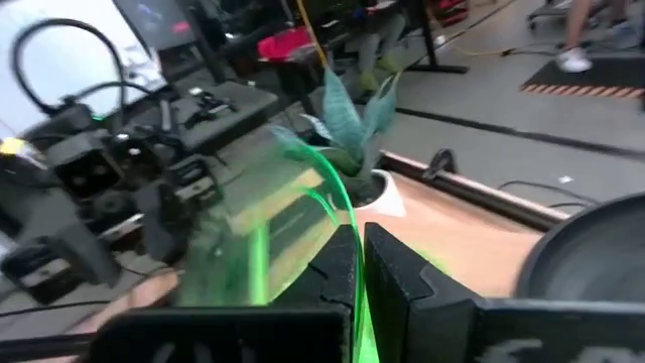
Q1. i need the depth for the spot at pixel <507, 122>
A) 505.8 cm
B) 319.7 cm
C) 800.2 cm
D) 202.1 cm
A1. D) 202.1 cm

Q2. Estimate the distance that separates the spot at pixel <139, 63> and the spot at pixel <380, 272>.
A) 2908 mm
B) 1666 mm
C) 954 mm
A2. A) 2908 mm

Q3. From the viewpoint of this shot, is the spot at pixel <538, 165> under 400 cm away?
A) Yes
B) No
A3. A) Yes

